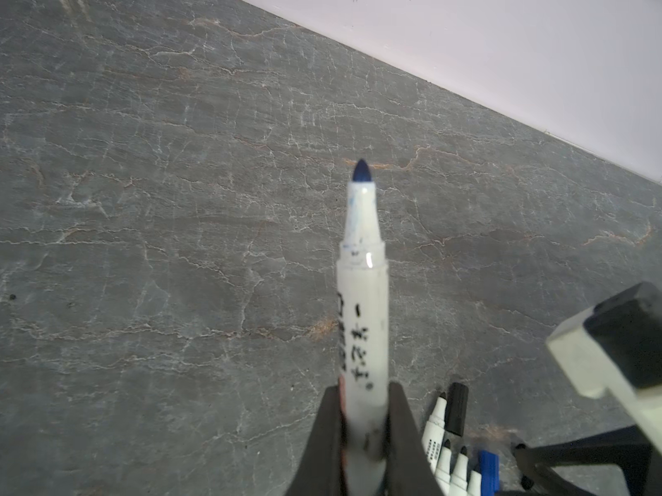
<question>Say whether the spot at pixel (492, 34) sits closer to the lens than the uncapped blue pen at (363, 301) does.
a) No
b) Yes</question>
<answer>a) No</answer>
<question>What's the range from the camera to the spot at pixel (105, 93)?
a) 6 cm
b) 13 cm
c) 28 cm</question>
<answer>c) 28 cm</answer>
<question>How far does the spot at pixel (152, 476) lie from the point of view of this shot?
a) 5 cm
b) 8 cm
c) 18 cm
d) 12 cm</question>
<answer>c) 18 cm</answer>
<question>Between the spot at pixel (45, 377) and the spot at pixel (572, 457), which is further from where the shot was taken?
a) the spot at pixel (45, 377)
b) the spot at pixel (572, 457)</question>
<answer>a) the spot at pixel (45, 377)</answer>
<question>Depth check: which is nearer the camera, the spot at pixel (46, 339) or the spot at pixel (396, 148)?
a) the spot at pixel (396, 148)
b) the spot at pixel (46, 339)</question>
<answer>b) the spot at pixel (46, 339)</answer>
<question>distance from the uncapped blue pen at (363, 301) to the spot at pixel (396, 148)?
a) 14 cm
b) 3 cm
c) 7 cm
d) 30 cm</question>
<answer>d) 30 cm</answer>
